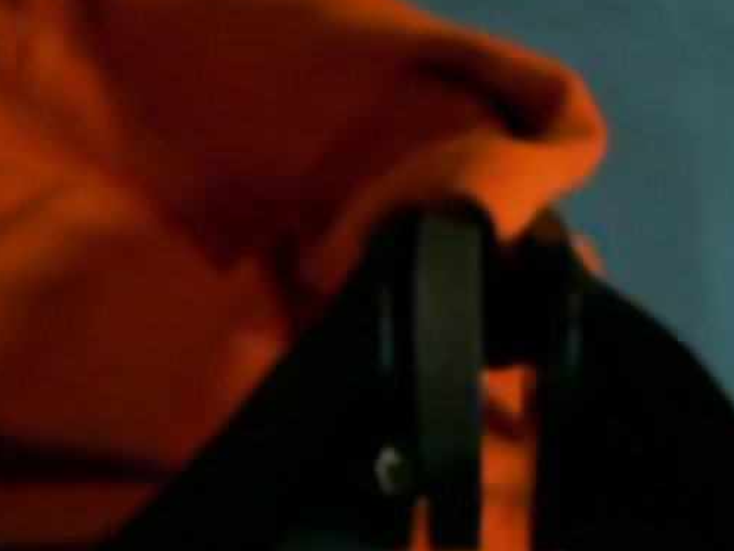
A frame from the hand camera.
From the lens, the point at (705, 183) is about 19 cm away.
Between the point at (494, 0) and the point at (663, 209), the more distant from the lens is the point at (494, 0).
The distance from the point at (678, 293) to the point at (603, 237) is 2 cm.
